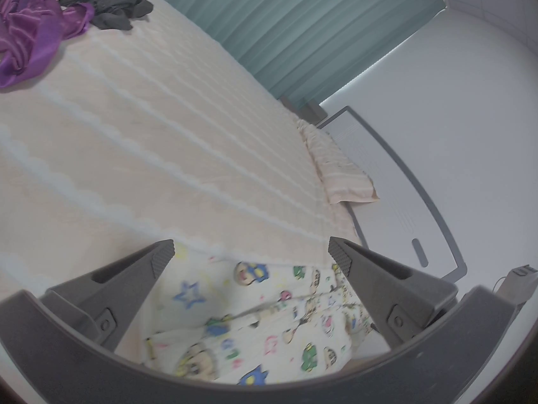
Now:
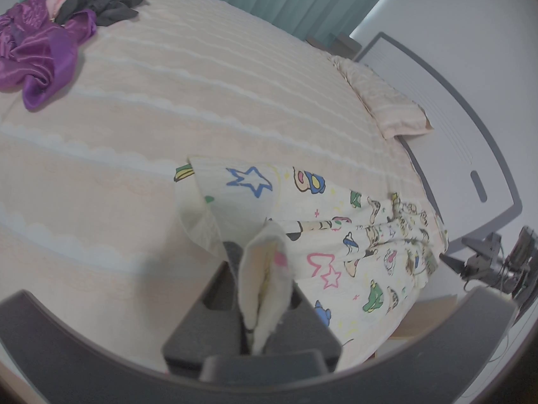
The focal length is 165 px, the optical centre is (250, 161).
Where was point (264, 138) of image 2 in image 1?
[200, 192]
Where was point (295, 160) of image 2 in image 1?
[227, 219]
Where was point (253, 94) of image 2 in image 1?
[205, 144]
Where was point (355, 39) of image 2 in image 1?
[323, 108]
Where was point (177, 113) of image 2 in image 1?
[121, 147]
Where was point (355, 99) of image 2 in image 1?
[308, 163]
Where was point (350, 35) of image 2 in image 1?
[320, 104]
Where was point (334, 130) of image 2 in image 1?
[278, 192]
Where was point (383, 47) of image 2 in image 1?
[346, 120]
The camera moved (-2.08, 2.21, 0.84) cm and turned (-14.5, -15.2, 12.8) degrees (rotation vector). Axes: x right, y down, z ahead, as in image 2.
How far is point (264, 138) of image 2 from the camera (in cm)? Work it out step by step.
Same point in image 1: (200, 192)
Lens distortion: small
Corrected for the turn = (200, 192) rotated by (14.5, 15.2, -12.8) degrees = (249, 155)
Parallax in y = 155 - 138 = 17 px
Pixels from centre = 155 - 161 = -6 px
Depth = (focal length * move down - pixels from centre * move ahead) / parallax = (165 * 2.21 - (-6) * 0.84) / 17 = (364.65 - (-5.04)) / 17 = 369.69 / 17 = 21.7 cm
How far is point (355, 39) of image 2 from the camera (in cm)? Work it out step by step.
Same point in image 1: (323, 108)
Lens distortion: too large to triangulate
Estimated depth ~ 112.1 cm
